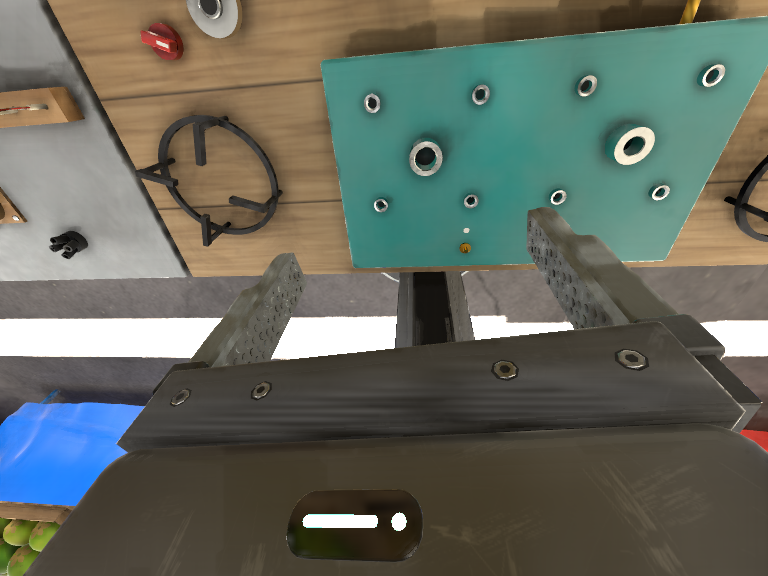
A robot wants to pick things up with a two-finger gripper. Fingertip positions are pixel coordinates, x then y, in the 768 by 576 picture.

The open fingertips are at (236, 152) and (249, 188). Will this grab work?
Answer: No

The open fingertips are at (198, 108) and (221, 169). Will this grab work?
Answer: Yes

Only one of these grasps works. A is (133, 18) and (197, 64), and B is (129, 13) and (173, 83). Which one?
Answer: A

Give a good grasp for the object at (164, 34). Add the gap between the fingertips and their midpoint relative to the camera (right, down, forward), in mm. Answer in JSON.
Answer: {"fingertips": [[158, 12], [174, 70]], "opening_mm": 57, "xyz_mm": [-269, -304, 384]}

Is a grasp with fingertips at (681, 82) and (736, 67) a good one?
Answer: Yes

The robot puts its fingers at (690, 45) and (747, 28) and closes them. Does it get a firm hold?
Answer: No

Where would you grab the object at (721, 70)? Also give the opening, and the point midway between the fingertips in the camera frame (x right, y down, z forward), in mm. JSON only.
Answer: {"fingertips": [[676, 102], [742, 45]], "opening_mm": 59, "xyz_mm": [326, -214, 311]}

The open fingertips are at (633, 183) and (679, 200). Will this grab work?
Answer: Yes

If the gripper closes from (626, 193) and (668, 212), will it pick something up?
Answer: No

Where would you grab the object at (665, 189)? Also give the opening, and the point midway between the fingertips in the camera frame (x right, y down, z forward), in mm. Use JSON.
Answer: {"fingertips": [[642, 205], [671, 175]], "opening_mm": 40, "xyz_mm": [334, -119, 380]}

